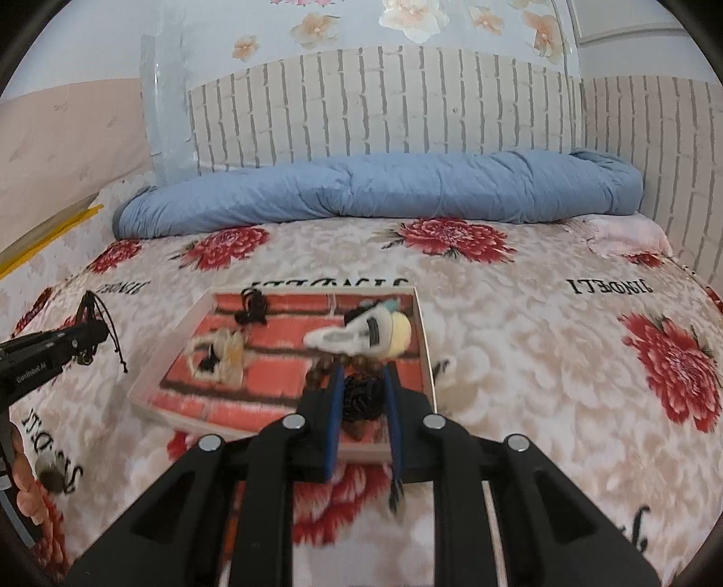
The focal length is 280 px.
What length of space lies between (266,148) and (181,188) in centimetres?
41.3

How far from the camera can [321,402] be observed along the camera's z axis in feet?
0.288

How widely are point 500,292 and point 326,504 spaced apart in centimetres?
37.9

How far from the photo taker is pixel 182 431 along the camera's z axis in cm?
23.0

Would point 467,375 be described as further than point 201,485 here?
Yes

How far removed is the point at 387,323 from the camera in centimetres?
29.5

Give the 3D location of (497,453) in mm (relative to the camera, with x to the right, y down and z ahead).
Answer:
(38, 44, 62)

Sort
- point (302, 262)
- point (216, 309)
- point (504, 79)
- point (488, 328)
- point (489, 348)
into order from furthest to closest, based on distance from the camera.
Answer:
point (504, 79) > point (302, 262) > point (216, 309) > point (488, 328) > point (489, 348)

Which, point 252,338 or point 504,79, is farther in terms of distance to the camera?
point 504,79

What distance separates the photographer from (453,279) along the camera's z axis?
441 millimetres

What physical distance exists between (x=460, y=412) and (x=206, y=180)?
1057 millimetres

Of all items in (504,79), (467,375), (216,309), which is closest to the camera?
(467,375)

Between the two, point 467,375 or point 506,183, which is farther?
point 506,183

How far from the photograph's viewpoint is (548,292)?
0.398 metres

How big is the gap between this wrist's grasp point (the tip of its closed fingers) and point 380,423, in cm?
14.5

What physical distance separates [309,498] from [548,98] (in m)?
1.480

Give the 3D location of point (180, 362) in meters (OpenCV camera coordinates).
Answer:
(-0.247, 0.090, 0.312)

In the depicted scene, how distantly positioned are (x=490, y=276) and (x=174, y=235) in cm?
97.4

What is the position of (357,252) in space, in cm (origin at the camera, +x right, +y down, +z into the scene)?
(-1.1, -9.0, 56.5)

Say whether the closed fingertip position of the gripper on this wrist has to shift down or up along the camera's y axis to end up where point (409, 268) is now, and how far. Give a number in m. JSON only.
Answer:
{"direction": "up", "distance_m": 0.086}

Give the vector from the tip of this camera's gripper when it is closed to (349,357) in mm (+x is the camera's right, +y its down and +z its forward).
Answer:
(-15, 32, 178)

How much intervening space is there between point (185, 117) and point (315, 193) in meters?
0.954

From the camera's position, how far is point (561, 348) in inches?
11.45

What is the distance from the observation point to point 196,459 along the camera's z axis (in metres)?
0.053

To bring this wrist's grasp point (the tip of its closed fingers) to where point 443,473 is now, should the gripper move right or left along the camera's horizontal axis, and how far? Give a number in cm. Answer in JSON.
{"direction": "right", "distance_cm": 1.8}

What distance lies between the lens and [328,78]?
0.865 meters

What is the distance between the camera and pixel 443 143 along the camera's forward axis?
3.242ft
